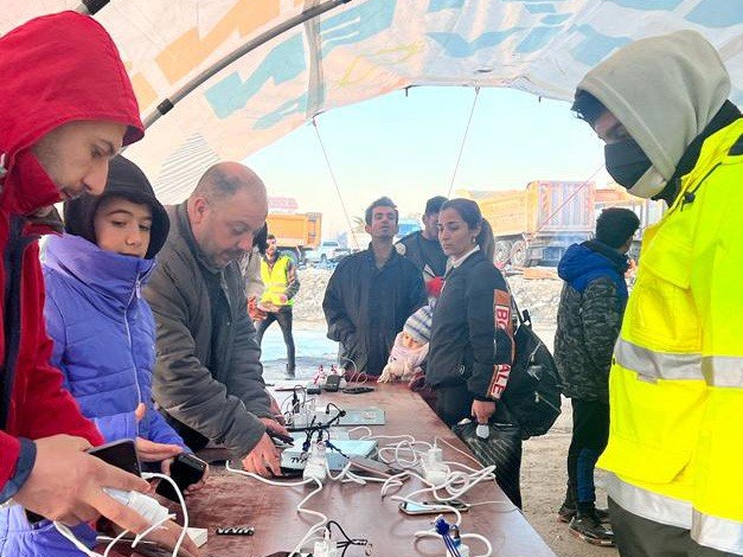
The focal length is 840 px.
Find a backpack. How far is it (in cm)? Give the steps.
Location: (532, 381)
Endpoints: (524, 309), (538, 435)
Size in the image = √((538 - 524)² + (435 - 309)²) = 127 px
Physical size ≈ 40.5 cm
Depth = focal length × physical size / size in the image = 840 × 40.5 / 127 = 267.9 cm
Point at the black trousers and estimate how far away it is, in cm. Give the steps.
Location: (500, 460)
Endpoints: (444, 389), (523, 506)
Size in the image = √((523 - 444)² + (506 - 389)²) = 141 px
Physical size ≈ 46.4 cm
Depth = focal length × physical size / size in the image = 840 × 46.4 / 141 = 276.4 cm
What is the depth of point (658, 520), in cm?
125.9
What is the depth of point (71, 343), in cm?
148.8
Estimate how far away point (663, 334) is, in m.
1.264
